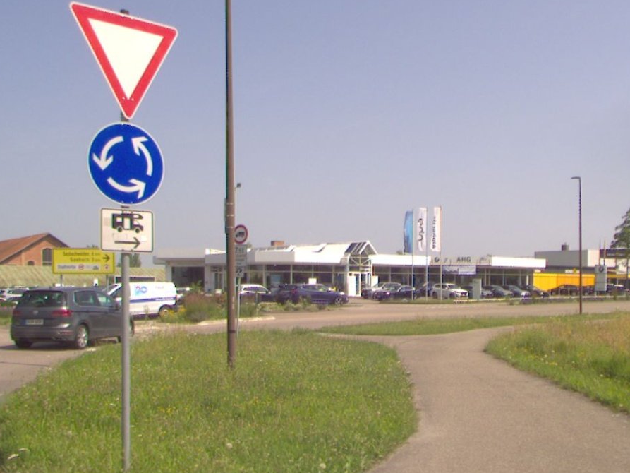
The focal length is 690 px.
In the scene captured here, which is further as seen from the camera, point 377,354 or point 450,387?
point 377,354

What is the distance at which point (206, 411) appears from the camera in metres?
7.91

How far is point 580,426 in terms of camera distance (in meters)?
7.79

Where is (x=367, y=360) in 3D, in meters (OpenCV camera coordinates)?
(1.10, 2.47, 14.22)

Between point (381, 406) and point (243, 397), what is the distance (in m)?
1.79

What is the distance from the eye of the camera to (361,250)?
7309cm

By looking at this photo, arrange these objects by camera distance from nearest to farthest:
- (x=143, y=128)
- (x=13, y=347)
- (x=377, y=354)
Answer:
(x=143, y=128) → (x=377, y=354) → (x=13, y=347)

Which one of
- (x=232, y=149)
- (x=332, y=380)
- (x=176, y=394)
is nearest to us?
(x=176, y=394)

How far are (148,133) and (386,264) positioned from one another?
74274 millimetres

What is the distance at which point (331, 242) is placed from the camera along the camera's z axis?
258ft

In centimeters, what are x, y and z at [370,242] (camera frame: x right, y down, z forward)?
(595, 66, 7396)

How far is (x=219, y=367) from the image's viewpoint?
38.9 feet

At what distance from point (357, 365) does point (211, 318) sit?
19.5 m

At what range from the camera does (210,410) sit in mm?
7904

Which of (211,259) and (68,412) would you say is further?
(211,259)

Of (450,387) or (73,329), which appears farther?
(73,329)

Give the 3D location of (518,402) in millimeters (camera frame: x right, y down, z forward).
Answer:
(2865, 2241, 9461)

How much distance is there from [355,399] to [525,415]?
224 cm

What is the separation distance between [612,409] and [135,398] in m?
6.10

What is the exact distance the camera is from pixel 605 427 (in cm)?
767

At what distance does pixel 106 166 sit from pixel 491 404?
21.0 feet

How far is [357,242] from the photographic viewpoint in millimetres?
74766

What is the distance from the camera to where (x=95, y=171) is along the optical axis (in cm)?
509
